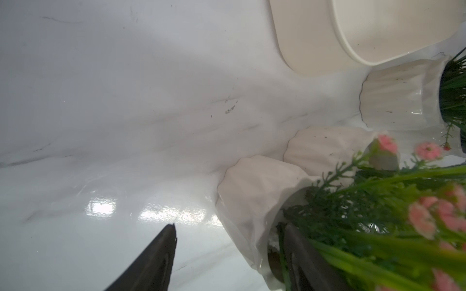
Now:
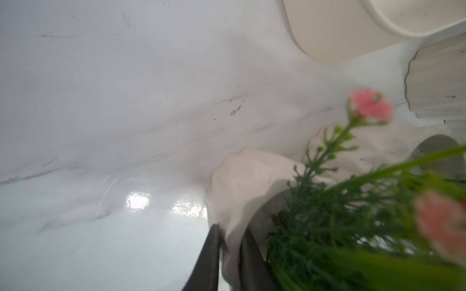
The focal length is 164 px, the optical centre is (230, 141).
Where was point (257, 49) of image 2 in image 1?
[250, 58]
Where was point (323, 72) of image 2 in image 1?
[302, 83]
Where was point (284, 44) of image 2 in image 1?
[272, 57]
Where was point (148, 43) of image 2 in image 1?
[154, 40]
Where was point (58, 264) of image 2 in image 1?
[43, 257]
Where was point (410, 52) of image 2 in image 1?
[363, 75]
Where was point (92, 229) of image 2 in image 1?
[84, 219]
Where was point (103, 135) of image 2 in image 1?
[102, 123]
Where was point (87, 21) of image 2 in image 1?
[94, 10]
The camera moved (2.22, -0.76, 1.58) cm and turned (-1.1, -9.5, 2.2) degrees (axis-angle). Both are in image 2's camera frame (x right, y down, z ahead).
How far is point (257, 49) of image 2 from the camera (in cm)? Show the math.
In image 1: (250, 58)
Lens distortion: small, but non-square pixels can throw off triangulation
Estimated depth ≈ 15.6 cm
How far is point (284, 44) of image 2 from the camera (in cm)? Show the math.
In image 1: (272, 57)
Lens distortion: small, but non-square pixels can throw off triangulation
Estimated depth ≈ 16.2 cm
